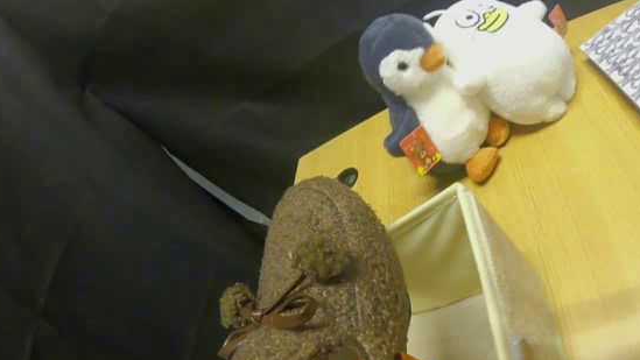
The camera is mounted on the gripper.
Which is farther away in this picture, pixel (543,344) or the white duck? Reply in plain English.
=> For pixel (543,344) versus the white duck, the deeper object is the white duck.
Point to a brown fuzzy shoe, then give the depth in metres.
=> (323,289), 0.140 metres
Point to the open white storage box.
=> (498,301)
